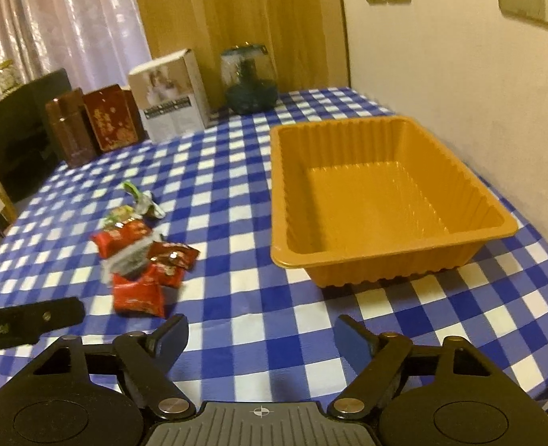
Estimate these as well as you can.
Query: Give me the range from the camera to point x=399, y=140. Measure in inches. A rough figure will do. Just the number.
Result: 16
Query: Verify: point x=494, y=229 has smaller depth from the camera than point x=346, y=181.
Result: yes
Query: How far into the scene is point x=234, y=113, counting from the camera, in inches? A rough figure will do. Just the number.
Result: 27
